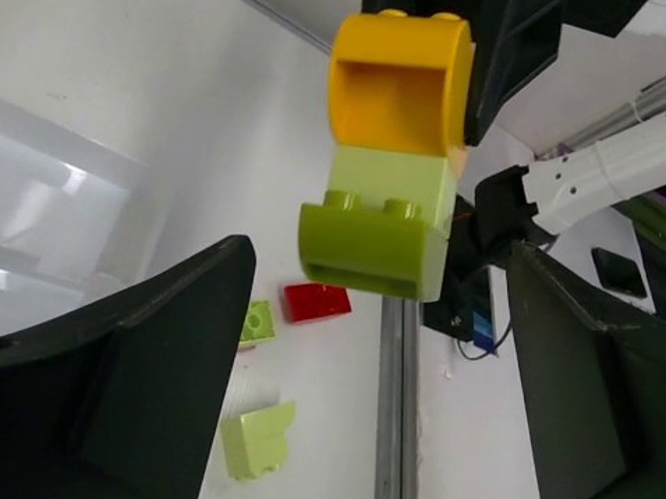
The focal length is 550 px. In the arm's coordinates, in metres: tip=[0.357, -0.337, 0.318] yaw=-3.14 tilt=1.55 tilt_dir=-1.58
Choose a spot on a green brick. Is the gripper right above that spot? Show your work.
Green brick: pixel (368, 248)
Spot straight below the gripper: (373, 251)
Error right in the picture ≈ -0.010 m
Error up in the picture ≈ -0.009 m
Picture right, in the arm's axes = (cos(yaw), sin(yaw)) = (cos(-3.14), sin(-3.14)) = (-1.000, -0.002)
Picture up, in the arm's axes = (-sin(yaw), cos(yaw)) = (0.002, -1.000)
Move = error right × picture right + error up × picture up = -0.010 × (-1.000, -0.002) + (-0.009) × (0.002, -1.000) = (0.010, 0.009) m
Target = tip + move = (0.357, -0.337) + (0.010, 0.009) = (0.367, -0.328) m
Distance to move = √(0.010² + 0.009²) = 0.013 m
Lined up (within 0.02 m)? 0.013 < 0.02, so yes
